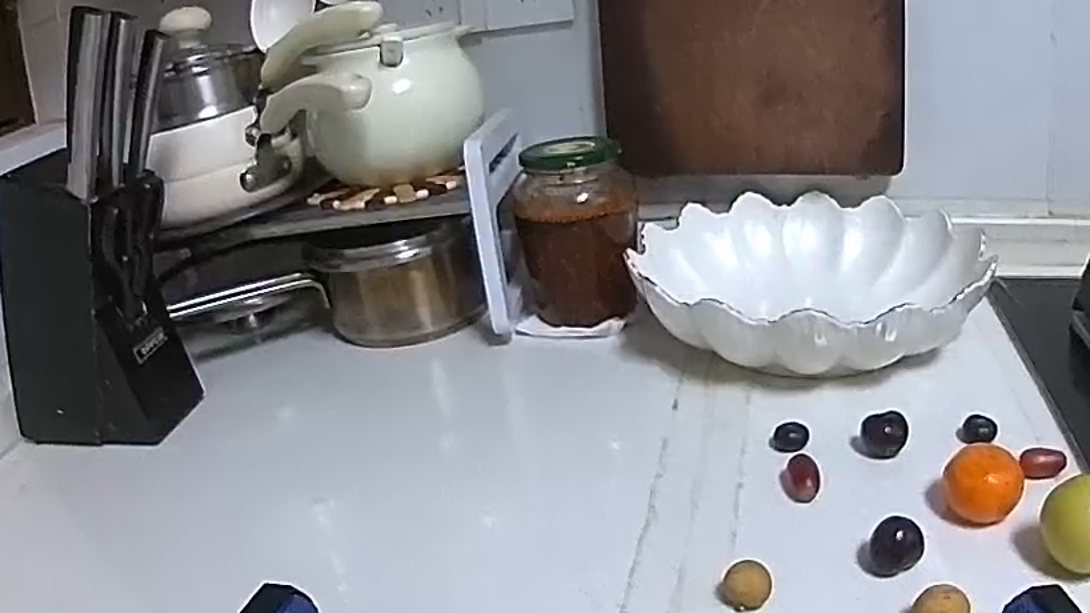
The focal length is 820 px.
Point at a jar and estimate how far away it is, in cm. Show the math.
Location: (573, 232)
Edge pixels: (518, 240), (636, 227)
Span in pixels = sqrt((636 - 518)**2 + (240 - 227)**2) = 119 px
Physical span ~ 9.5 cm
Distance = focal length * physical span / span in pixels = 820 * 9.5 / 119 = 65.5 cm
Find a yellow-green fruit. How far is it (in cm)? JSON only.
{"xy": [1086, 525], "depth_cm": 34.5}
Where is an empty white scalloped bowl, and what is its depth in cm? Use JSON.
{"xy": [810, 281], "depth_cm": 71.0}
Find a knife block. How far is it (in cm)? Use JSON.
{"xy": [91, 305], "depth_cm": 49.1}
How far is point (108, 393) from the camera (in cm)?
52.5
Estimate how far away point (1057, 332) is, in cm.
59.7
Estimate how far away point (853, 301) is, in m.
0.670
